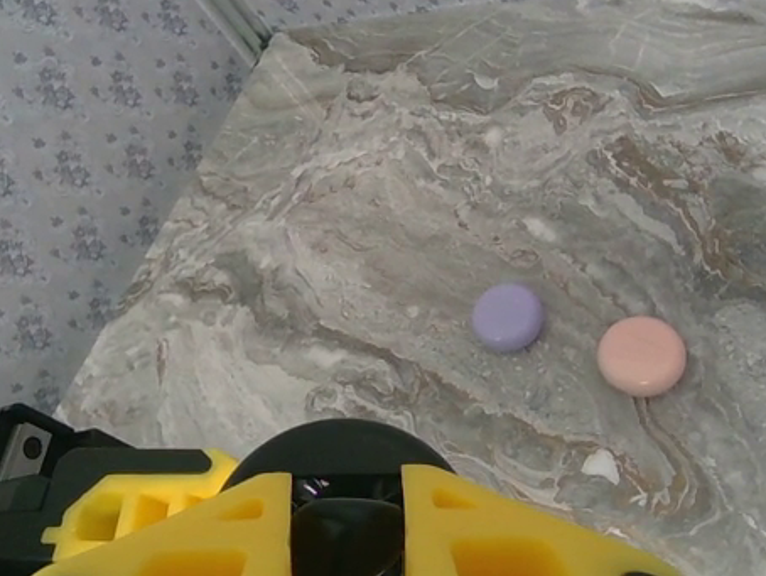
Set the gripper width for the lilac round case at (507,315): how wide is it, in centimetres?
4.9
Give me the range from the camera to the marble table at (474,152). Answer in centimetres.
56.6
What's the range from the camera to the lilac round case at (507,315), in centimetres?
45.0
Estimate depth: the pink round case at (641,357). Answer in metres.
0.389
